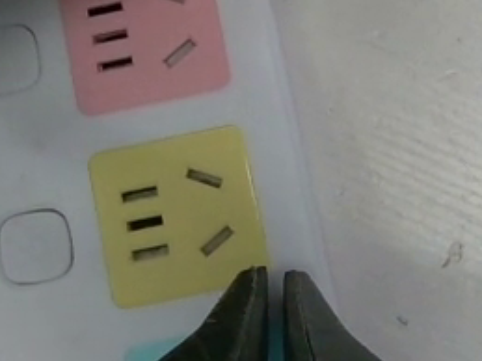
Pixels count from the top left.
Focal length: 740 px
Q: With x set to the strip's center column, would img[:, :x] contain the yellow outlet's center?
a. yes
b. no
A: b.
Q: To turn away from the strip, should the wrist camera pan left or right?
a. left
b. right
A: b.
